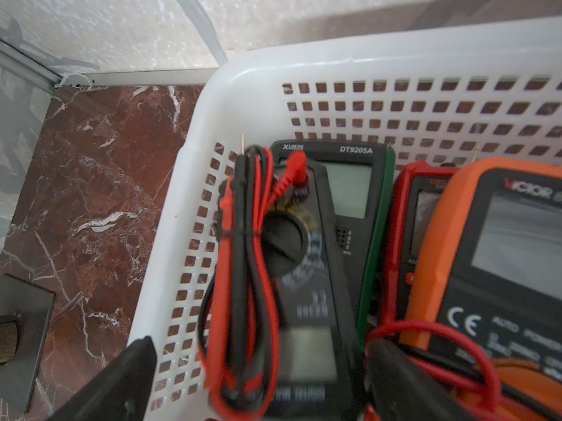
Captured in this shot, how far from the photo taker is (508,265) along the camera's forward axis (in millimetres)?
102

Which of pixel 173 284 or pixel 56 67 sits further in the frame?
pixel 56 67

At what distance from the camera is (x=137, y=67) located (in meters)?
0.36

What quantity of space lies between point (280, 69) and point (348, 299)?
0.408ft

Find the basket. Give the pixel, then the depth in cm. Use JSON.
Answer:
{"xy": [259, 76], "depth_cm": 15.0}

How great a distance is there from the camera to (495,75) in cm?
12.0

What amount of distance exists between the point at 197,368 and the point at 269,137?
0.17 metres

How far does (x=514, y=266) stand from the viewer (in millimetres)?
102

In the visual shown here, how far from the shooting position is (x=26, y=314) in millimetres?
323

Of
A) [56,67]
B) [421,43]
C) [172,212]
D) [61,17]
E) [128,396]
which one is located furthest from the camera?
[56,67]

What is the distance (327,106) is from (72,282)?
1.234 ft

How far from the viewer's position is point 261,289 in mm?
112

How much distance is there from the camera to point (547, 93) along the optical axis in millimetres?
121

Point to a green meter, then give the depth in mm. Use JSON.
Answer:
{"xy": [349, 189], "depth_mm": 161}

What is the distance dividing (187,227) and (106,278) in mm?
227

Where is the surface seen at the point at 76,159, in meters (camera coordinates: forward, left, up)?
(0.351, 0.315, 0.073)

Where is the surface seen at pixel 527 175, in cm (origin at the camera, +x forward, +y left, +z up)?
(10.8, -9.7, 1.3)

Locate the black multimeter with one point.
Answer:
[304,261]

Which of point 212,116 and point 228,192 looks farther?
point 212,116

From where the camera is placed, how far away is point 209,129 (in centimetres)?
15.5
